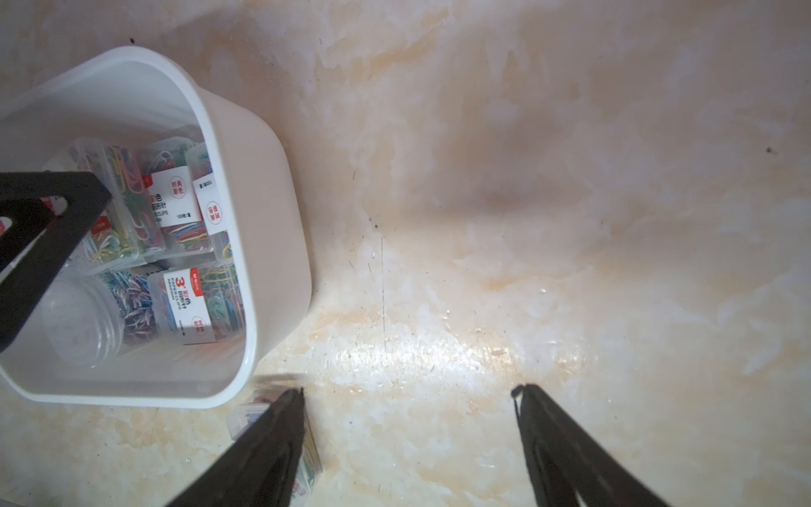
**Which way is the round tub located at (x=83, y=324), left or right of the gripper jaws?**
Left for the round tub located at (x=83, y=324).

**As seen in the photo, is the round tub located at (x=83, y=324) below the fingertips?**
No.

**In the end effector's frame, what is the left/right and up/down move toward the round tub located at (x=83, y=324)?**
You'd move 214 millimeters left and 36 millimeters down.

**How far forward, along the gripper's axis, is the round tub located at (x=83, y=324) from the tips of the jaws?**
81 millimeters along the approach axis.

